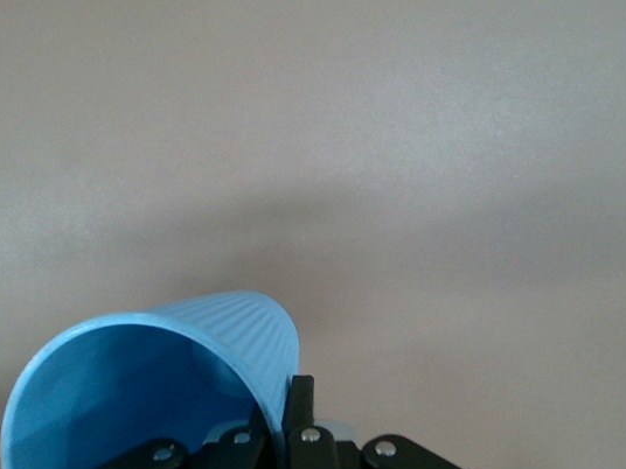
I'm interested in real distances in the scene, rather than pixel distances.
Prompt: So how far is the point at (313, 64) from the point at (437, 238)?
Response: The point at (437, 238) lies at a distance from the point at (313, 64) of about 0.177 m.

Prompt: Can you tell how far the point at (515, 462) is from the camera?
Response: The range from the camera to the point at (515, 462) is 0.401 m.

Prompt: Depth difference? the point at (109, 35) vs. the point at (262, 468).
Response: The front-to-back separation from the point at (262, 468) back to the point at (109, 35) is 0.265 m.

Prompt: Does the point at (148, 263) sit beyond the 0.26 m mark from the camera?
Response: yes

